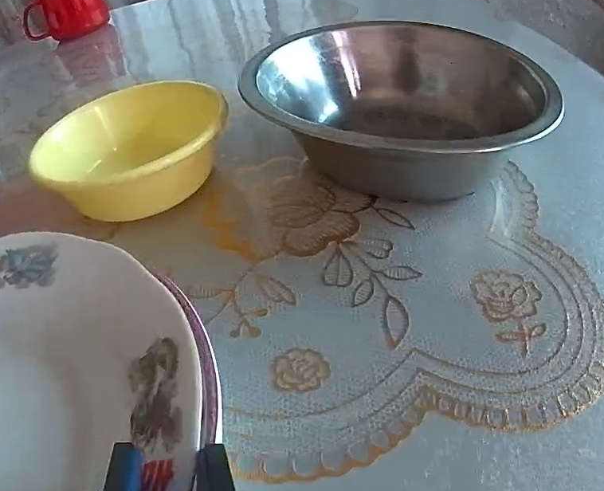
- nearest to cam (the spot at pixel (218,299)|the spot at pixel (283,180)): The spot at pixel (218,299).
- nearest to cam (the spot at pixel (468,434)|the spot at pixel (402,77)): The spot at pixel (468,434).
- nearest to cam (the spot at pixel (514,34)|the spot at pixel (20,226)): The spot at pixel (20,226).
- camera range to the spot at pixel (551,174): 10.6 in.
